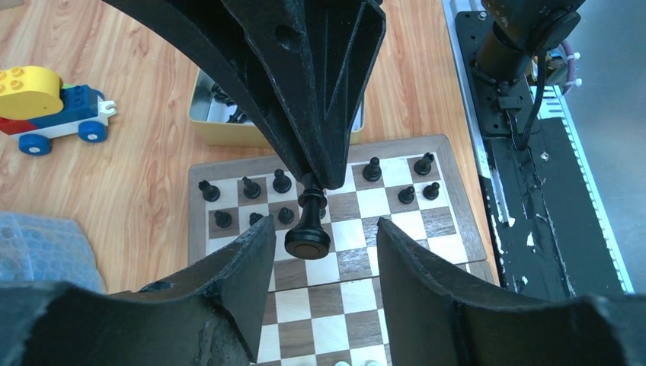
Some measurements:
What is the forward (approach-axis) distance from the jaw tips to the board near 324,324, in inches?

0.4 inches

To get my fingers lined up with the block near 30,83, which way and how far do I move sideways, in inches?

left 11.6 inches

Q: lateral offset of the black pawn near 209,190 from the end effector's fingertips. Report lengths in inches.

left 4.6 inches

How far past the fingertips, in the pointing direction, is the block near 30,83, in inches?

7.9 inches

